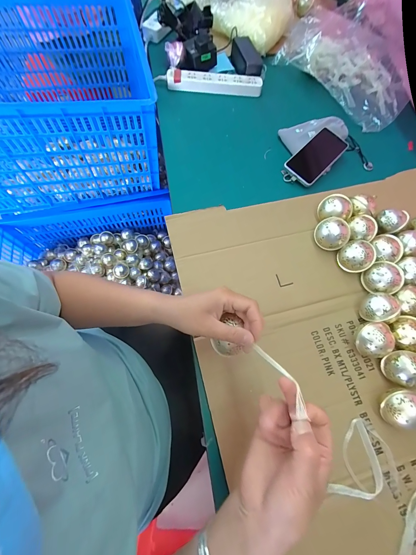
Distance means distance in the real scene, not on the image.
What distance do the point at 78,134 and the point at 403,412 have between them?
37.04 inches

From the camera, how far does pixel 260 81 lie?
25.49 inches

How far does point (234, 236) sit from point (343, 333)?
0.267 m

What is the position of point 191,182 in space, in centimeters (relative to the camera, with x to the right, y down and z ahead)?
(-4.7, -27.3, 66.7)

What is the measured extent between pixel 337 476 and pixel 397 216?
45.3 cm

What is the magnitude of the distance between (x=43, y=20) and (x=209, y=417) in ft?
4.074

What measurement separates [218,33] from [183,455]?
118.3 cm

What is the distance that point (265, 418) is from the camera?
22.3 cm

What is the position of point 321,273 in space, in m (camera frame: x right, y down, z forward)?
(0.221, -0.008, 0.464)

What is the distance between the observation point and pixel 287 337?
0.417 metres

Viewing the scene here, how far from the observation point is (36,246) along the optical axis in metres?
1.072

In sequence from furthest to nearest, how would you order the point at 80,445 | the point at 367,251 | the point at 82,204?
1. the point at 82,204
2. the point at 367,251
3. the point at 80,445

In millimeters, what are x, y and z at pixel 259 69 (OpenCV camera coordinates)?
(147, -594, 662)

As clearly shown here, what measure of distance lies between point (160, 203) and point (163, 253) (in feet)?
0.782

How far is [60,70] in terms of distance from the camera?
0.907m

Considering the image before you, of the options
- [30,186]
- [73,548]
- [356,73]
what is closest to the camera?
[73,548]

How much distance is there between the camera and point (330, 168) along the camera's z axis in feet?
1.860

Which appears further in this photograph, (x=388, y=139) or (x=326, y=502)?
(x=388, y=139)

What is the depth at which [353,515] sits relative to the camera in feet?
1.096

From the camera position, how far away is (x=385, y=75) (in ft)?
2.112

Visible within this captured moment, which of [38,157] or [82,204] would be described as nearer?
[38,157]

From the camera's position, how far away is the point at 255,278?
0.455 meters

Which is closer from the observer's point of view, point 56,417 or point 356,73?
point 56,417
